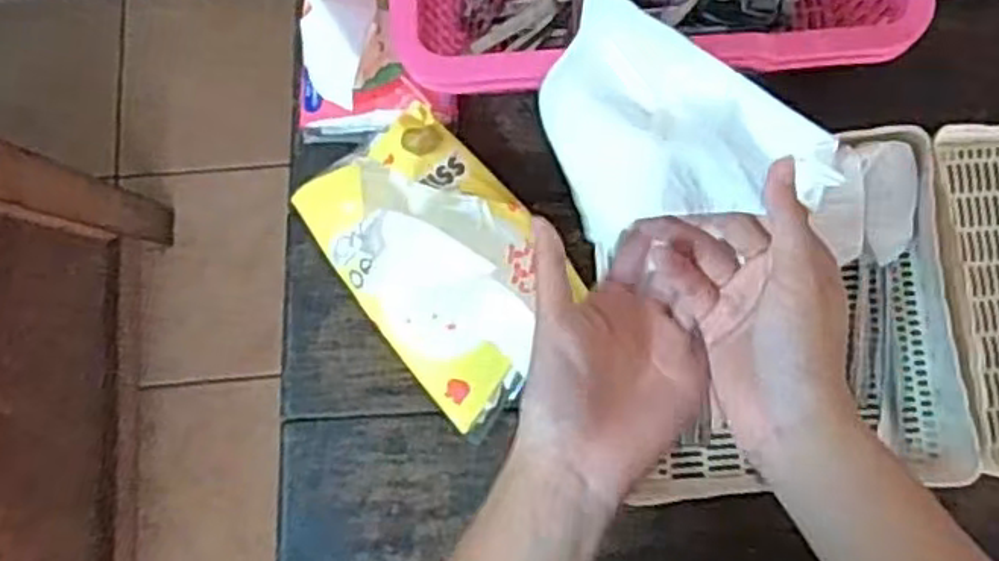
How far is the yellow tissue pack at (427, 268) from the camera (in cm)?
58.8
